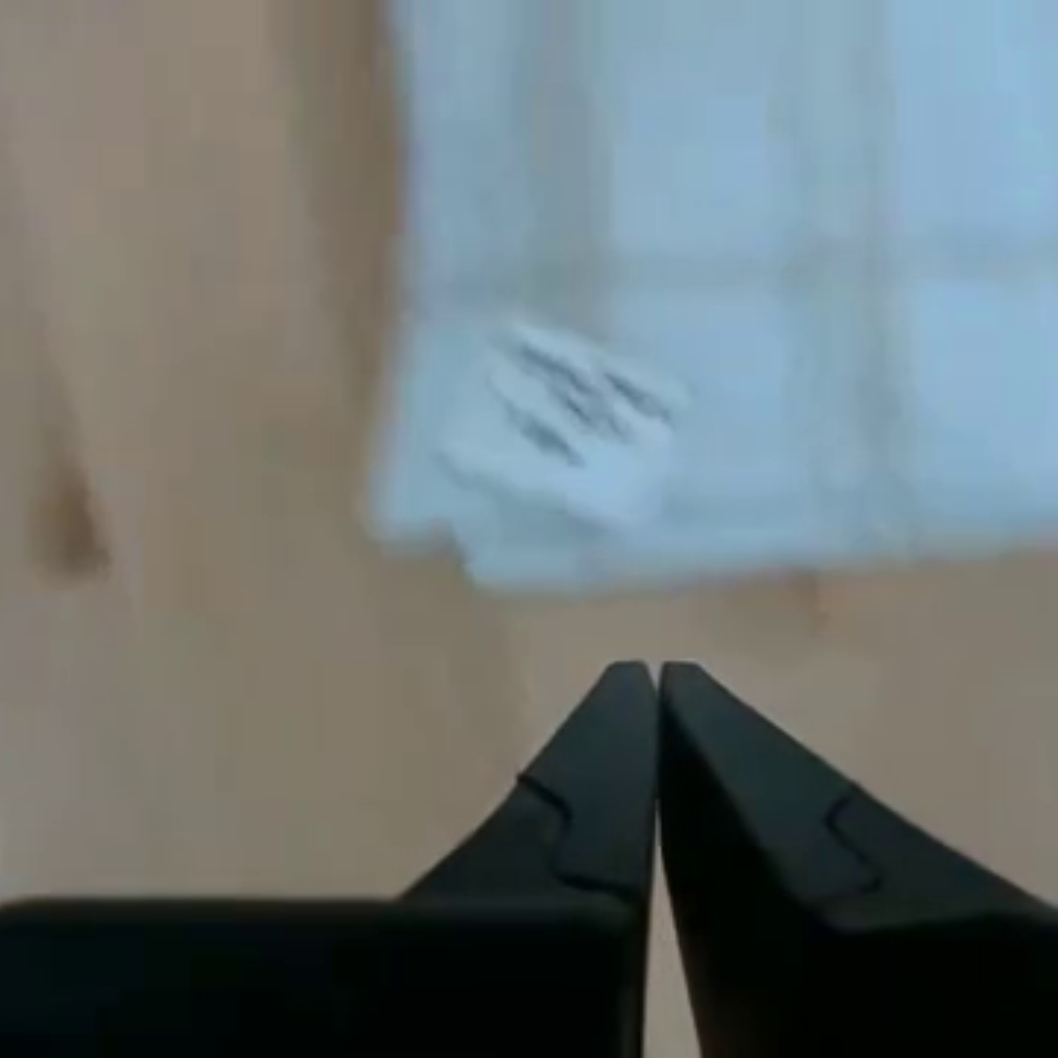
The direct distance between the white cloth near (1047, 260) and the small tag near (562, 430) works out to 113 millimetres.
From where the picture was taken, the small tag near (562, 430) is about 220 millimetres away.
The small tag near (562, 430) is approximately 49 millimetres in width.
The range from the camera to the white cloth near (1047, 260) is 208 millimetres.
